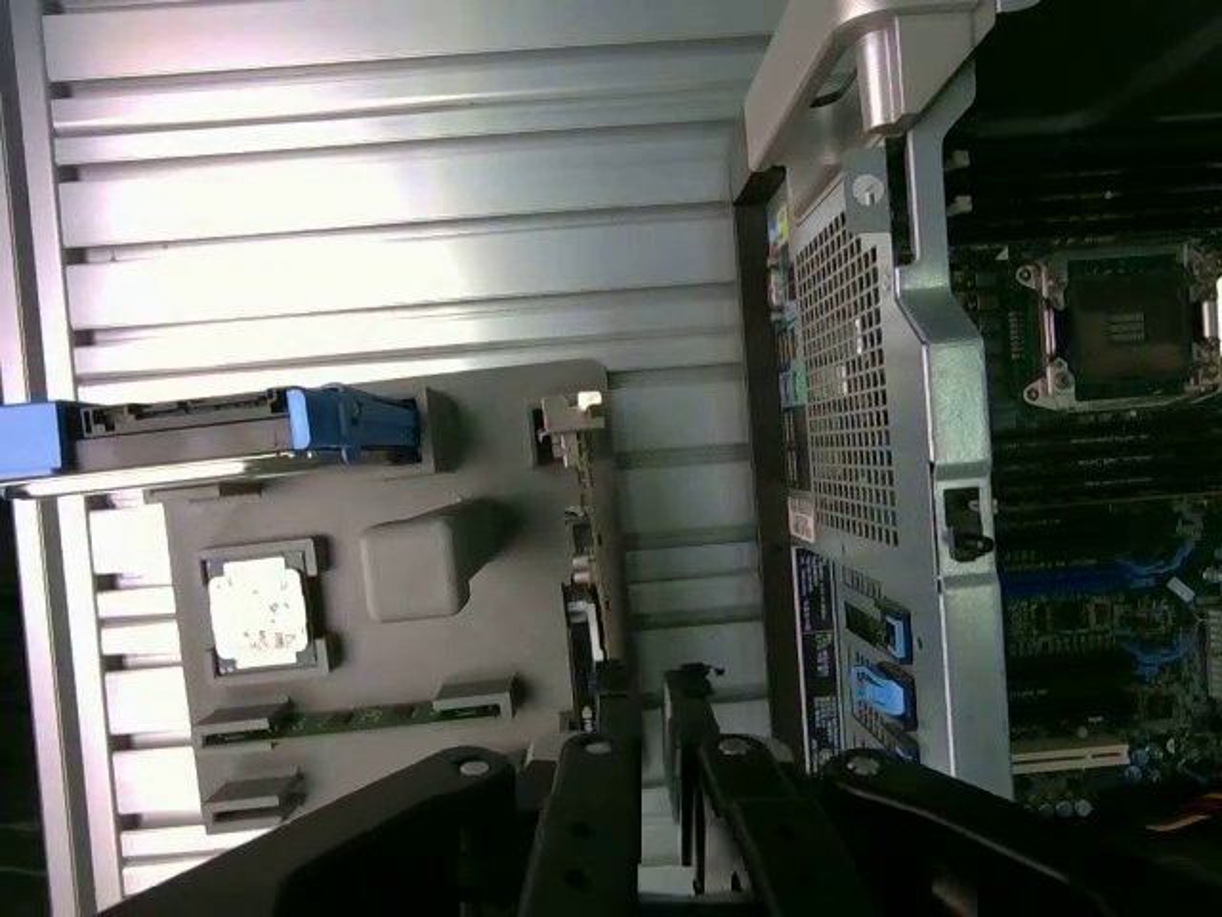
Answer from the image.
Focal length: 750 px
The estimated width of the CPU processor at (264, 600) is 4.9cm.
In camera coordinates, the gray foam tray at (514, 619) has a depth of 36.5cm.
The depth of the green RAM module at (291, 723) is 35.1cm.
